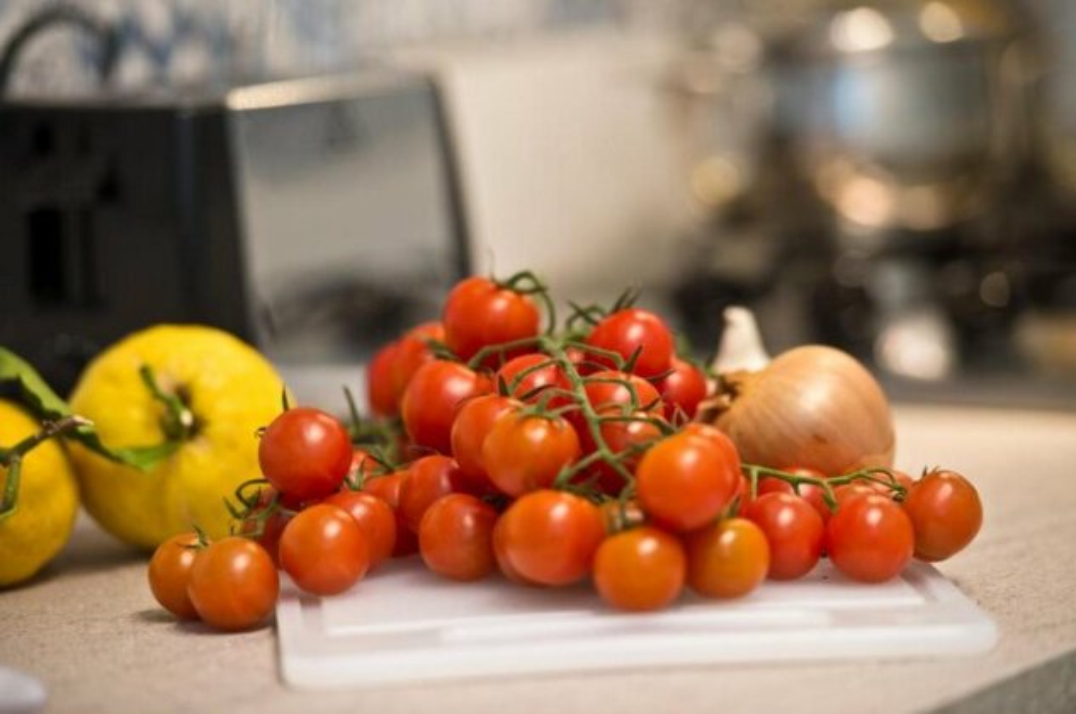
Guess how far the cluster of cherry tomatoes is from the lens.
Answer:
0.842m or so.
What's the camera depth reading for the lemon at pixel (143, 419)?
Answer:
Somewhere near 0.948m.
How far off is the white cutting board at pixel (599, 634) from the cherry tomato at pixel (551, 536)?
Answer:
Looks like 0.033m.
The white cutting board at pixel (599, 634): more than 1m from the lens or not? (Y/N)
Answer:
N
